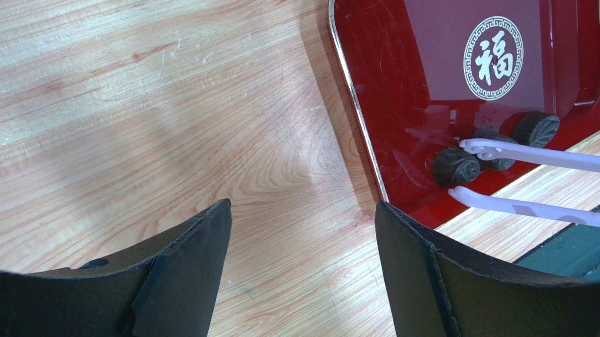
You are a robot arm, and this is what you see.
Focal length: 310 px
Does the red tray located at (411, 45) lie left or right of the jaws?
Right.
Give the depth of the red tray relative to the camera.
About 185 mm.
